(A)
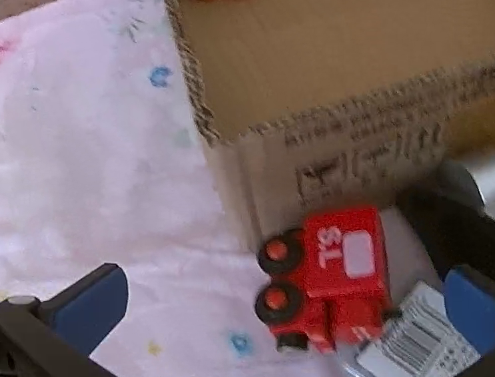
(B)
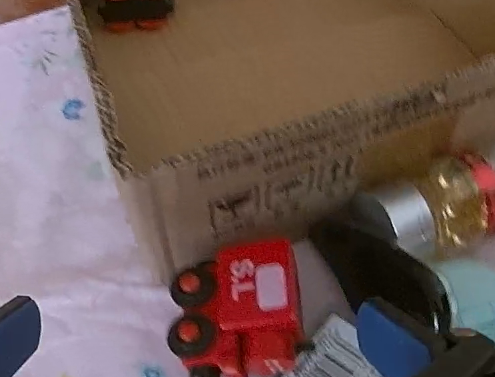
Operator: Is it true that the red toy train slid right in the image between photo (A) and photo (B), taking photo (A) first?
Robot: No
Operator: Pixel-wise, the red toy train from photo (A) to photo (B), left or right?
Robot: Left
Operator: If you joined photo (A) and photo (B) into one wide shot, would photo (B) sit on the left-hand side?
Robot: No
